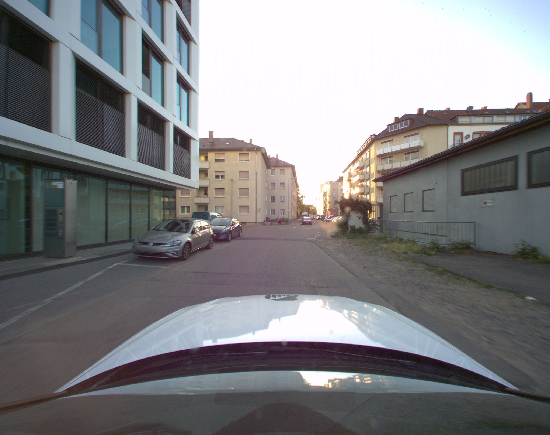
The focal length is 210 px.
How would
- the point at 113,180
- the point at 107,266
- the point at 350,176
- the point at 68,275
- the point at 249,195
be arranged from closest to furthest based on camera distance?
the point at 68,275 < the point at 107,266 < the point at 113,180 < the point at 249,195 < the point at 350,176

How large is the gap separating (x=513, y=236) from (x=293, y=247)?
7.90m

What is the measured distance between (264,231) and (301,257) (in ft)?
39.7

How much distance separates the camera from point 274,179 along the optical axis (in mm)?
49156

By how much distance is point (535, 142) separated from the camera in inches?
226

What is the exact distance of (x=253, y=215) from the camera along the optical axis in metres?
32.6

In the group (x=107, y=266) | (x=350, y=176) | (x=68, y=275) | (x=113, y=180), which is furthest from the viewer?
(x=350, y=176)

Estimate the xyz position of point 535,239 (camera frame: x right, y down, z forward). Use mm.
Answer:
(7162, 638, 5746)

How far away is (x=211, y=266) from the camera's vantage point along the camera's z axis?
6602 millimetres

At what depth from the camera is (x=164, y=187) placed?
13122mm

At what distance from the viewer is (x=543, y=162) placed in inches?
220

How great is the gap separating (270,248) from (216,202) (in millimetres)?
24719

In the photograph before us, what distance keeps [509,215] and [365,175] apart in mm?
39753

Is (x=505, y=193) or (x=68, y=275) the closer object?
(x=68, y=275)

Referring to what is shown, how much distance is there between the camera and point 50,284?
458 centimetres

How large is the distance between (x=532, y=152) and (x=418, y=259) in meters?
4.30

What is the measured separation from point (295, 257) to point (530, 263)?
657 centimetres

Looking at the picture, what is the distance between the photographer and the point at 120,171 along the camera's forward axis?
887 centimetres

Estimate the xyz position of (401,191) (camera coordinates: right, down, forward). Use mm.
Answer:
(7202, -1420, 12100)

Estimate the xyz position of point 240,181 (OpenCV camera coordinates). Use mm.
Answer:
(-6174, -5503, 32722)

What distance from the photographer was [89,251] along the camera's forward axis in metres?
8.22

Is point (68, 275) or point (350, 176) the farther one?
point (350, 176)
